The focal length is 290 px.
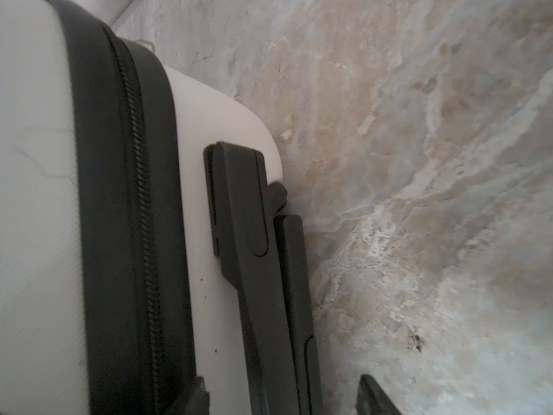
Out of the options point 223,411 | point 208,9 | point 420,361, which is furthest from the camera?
point 208,9

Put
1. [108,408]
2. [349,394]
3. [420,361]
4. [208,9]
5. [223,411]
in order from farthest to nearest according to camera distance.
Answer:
[208,9] → [349,394] → [420,361] → [223,411] → [108,408]

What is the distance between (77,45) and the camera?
9.4 cm

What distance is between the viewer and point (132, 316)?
8.8cm

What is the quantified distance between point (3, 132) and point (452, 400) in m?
0.187

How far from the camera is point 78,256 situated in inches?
3.31

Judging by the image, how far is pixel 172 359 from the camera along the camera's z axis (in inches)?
3.61

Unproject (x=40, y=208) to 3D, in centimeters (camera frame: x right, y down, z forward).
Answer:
(-6.6, 0.0, 8.1)

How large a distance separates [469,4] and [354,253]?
4.42 inches

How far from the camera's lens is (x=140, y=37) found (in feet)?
1.138

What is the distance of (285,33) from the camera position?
19.3 centimetres

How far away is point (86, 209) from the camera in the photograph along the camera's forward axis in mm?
87

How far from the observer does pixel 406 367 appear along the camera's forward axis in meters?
0.135

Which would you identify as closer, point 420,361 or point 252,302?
point 252,302

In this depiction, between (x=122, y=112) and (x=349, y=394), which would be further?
(x=349, y=394)

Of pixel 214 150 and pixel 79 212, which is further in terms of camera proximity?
pixel 214 150

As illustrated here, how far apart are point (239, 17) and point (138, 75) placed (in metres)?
0.149

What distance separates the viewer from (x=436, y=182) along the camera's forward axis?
0.426 ft

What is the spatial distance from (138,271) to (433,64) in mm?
144

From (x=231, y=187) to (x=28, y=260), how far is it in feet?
0.211

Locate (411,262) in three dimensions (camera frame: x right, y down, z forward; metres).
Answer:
(0.064, 0.025, 0.136)

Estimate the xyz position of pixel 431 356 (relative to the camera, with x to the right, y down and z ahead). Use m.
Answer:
(0.071, 0.064, 0.128)

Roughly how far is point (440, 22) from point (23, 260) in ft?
0.570
